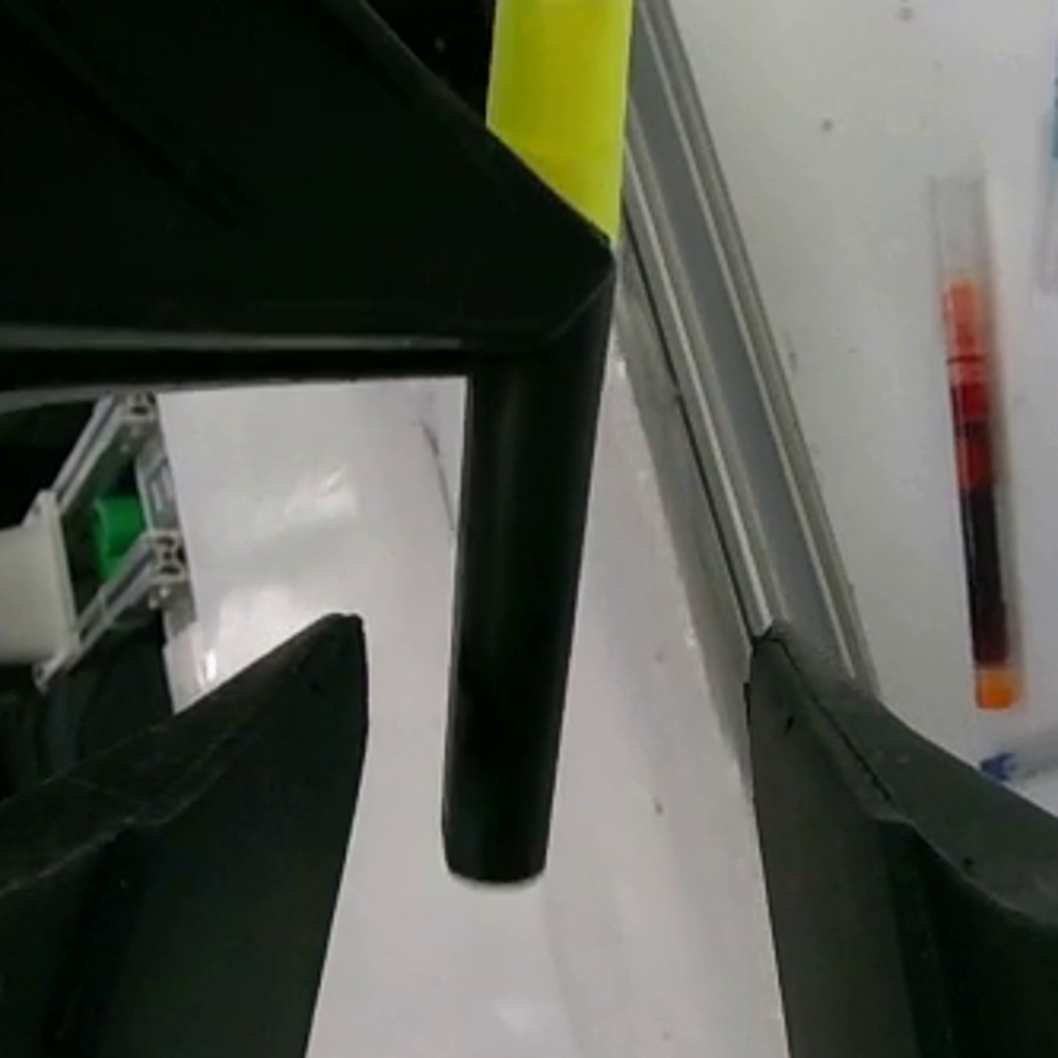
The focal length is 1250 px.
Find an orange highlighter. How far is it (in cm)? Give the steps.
Location: (961, 198)
Edges: (956, 176), (1004, 707)
Apparent size = sqrt((1004 - 956)**2 + (707 - 176)**2) = 533 px
True size ~ 14.1 cm
Depth = focal length * true size / apparent size = 1250 * 14.1 / 533 = 33.1 cm
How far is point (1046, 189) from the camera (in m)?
0.31
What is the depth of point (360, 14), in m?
0.12
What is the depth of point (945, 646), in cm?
34.5
